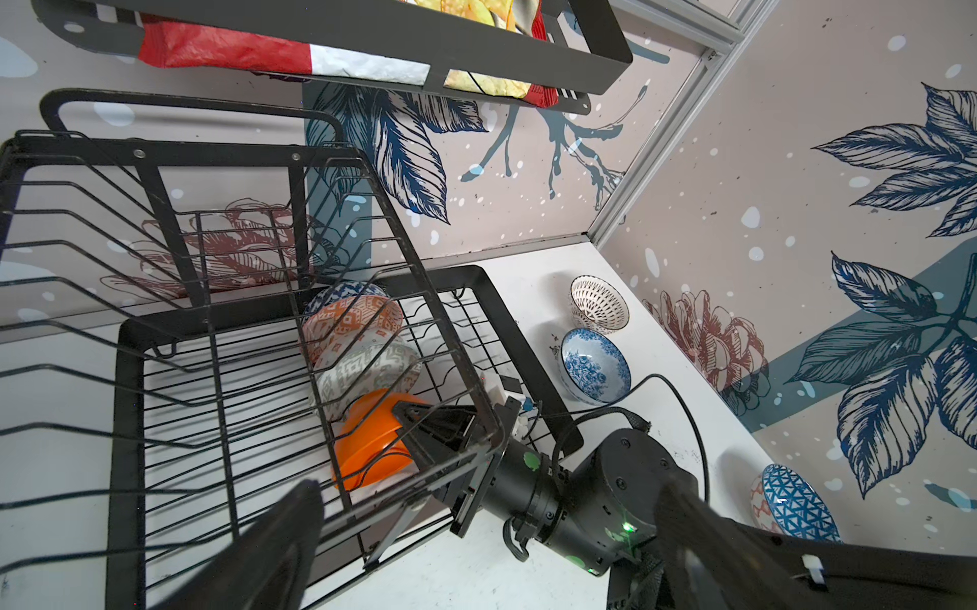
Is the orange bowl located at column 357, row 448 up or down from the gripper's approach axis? down
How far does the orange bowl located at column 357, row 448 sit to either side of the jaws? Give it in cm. left 11.0
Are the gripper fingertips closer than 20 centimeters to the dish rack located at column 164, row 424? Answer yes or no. No
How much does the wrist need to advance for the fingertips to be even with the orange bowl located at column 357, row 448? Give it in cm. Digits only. 15.4
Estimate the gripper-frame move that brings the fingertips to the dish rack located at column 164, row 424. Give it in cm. left 31.6 / down 17.0 / forward 19.3
